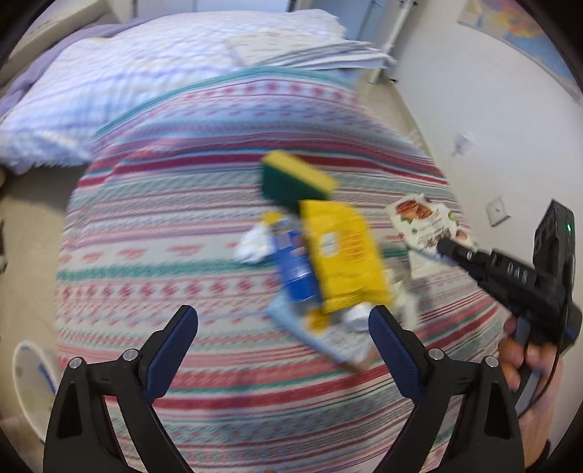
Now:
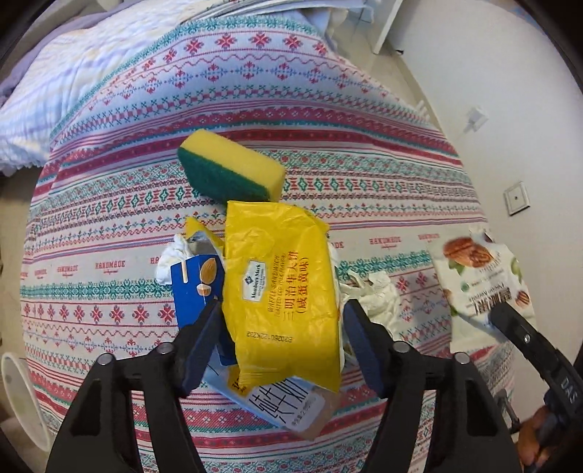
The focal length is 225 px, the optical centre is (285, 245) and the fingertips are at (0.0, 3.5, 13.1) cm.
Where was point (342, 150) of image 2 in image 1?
[360, 173]
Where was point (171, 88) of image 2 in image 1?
[249, 115]
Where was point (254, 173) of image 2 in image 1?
[317, 184]
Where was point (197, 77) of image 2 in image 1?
[272, 111]
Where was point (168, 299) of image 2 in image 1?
[247, 273]
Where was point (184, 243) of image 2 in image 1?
[267, 228]
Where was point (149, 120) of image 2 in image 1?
[221, 136]
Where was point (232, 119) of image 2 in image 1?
[285, 145]
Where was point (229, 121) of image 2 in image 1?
[283, 146]
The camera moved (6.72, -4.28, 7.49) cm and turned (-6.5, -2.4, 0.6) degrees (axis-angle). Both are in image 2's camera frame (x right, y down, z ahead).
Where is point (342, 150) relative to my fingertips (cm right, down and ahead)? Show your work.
Match in image 1: (360, 173)
Lens distortion: too large to triangulate
Depth by eye ≈ 24.9 cm
Right of the camera ≈ 6.9 cm
Down from the camera ≈ -11.6 cm
From the fingertips = (right, down, depth) - fingertips = (6.9, -11.6, 24.9) - (0.0, 3.5, 13.1) = (6.9, -15.1, 11.8) cm
Is that point where the fingertips would close? no
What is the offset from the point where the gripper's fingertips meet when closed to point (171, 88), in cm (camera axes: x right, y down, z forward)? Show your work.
Match in image 1: (249, 115)
Lens distortion: too large to triangulate
Depth by eye ≈ 14.2 cm
Right of the camera ≈ -10.1 cm
Down from the camera ≈ -13.9 cm
From the fingertips = (right, down, depth) - fingertips = (-10.1, -13.9, 14.2) - (0.0, 3.5, 13.1) = (-10.1, -17.4, 1.1) cm
Is that point where the fingertips would close? no
